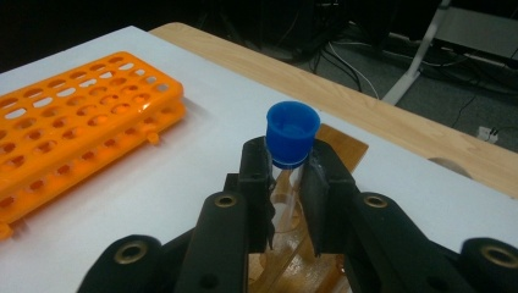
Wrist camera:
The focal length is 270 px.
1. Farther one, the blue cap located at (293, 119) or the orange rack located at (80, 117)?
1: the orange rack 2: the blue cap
1: the orange rack
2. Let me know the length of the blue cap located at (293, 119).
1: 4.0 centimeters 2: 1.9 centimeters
2: 1.9 centimeters
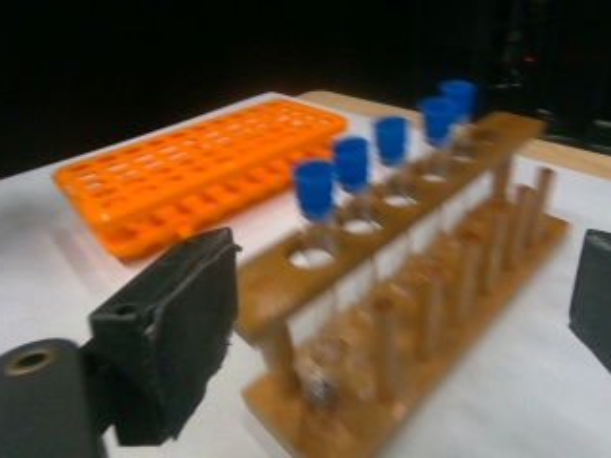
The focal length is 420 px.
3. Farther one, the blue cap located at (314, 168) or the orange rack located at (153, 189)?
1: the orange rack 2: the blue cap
1: the orange rack
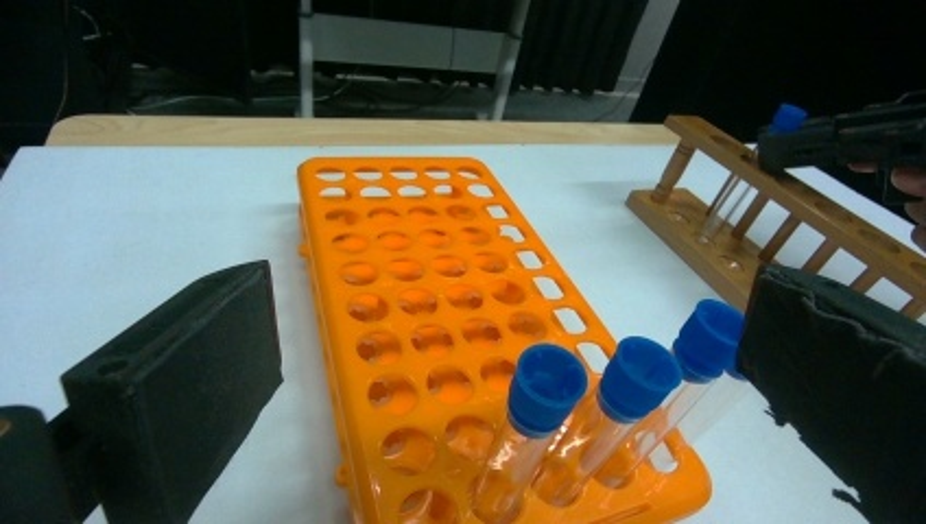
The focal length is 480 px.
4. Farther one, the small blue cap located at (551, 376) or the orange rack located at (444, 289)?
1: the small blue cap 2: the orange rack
2: the orange rack
